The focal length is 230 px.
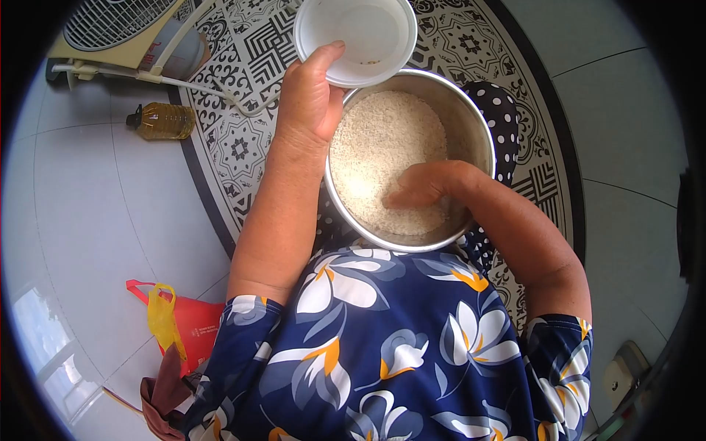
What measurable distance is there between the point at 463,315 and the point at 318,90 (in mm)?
258

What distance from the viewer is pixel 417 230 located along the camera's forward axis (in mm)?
322

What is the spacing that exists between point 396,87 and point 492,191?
20.2 cm

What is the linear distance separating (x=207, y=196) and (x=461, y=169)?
99.8 cm

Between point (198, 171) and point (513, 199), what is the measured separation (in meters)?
1.087

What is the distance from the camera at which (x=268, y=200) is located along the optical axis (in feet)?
0.720

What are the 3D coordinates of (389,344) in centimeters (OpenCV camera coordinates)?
(3.9, 11.2, 19.2)

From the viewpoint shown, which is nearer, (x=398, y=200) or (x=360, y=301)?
(x=360, y=301)

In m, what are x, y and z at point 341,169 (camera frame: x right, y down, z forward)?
(-0.010, -0.082, 0.326)

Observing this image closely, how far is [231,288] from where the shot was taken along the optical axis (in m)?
0.241

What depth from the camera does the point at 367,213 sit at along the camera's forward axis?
0.346 meters

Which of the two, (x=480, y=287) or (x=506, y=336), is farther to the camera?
(x=480, y=287)

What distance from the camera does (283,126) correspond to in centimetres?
19.2

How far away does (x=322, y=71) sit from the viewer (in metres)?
0.168

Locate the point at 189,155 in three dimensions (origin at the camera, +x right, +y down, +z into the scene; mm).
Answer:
(-733, -323, 824)

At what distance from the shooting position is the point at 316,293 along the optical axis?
218mm

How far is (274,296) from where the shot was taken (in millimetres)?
241

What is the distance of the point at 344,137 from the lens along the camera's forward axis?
0.308 metres

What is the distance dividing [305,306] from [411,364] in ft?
0.370

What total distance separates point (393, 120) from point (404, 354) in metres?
0.307

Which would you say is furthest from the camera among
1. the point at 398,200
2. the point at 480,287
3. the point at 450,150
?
the point at 450,150

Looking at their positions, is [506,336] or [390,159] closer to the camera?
[506,336]

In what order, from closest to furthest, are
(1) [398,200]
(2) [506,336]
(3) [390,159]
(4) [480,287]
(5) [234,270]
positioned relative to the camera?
(2) [506,336] < (4) [480,287] < (5) [234,270] < (1) [398,200] < (3) [390,159]
